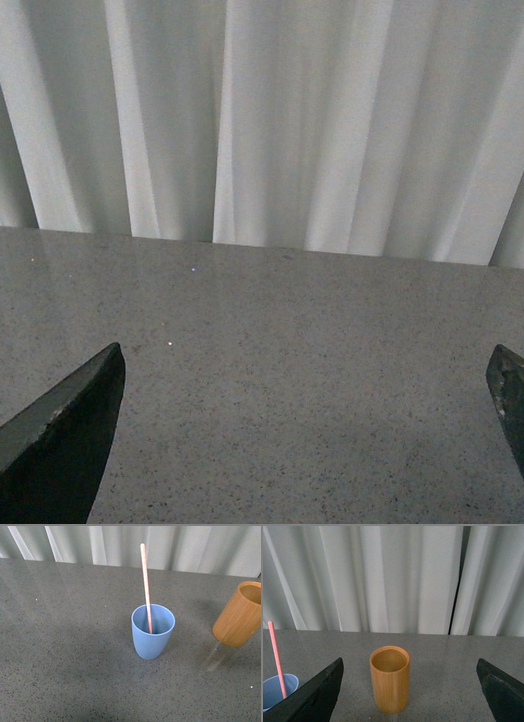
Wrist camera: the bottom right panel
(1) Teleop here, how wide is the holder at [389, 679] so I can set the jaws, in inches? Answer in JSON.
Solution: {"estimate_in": 2.9}
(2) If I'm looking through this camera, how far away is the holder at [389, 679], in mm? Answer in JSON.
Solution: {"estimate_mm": 298}
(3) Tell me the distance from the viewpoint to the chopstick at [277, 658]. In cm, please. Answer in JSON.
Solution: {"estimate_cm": 31.4}
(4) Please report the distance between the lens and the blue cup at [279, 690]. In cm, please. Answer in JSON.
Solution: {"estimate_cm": 32.8}
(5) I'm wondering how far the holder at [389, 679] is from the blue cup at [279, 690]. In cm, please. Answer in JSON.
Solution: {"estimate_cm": 23.1}
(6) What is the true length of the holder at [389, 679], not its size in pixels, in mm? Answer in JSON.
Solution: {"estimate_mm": 149}
